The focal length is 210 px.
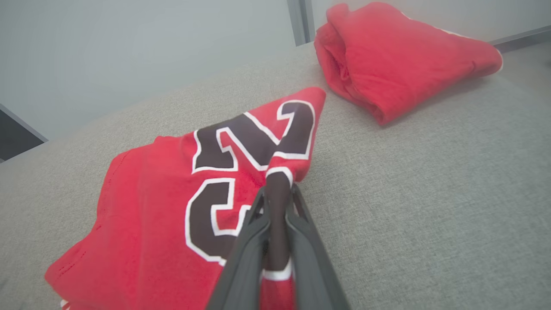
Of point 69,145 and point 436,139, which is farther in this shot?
point 69,145

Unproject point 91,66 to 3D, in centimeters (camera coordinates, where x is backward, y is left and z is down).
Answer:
(-60.4, 54.4, -31.6)

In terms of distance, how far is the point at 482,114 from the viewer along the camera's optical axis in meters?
0.178

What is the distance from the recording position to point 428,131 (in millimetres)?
179

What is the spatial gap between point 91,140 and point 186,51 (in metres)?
0.421

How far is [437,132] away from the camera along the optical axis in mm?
176

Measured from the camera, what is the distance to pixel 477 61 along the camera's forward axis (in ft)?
0.591

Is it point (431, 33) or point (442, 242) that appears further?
point (431, 33)

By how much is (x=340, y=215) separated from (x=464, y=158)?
0.346 feet

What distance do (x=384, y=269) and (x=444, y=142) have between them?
117 millimetres

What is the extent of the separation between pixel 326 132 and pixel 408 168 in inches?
3.03

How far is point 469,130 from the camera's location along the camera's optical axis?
171 millimetres

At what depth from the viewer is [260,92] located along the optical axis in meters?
0.284

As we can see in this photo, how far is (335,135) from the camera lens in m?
0.199

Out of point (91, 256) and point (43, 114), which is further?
point (43, 114)

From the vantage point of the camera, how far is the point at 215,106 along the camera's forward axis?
0.945ft

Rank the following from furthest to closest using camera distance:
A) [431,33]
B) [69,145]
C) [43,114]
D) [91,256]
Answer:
[43,114], [69,145], [431,33], [91,256]

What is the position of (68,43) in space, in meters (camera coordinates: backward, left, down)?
(-0.554, 0.570, -0.357)

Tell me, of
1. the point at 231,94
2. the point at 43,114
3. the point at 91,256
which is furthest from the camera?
the point at 43,114

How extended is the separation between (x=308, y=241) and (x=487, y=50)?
26.6 cm

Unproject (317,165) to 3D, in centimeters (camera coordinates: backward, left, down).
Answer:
(-18.3, -3.6, -0.7)

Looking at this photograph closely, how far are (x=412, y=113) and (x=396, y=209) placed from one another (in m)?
0.103

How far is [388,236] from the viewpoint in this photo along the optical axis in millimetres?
139
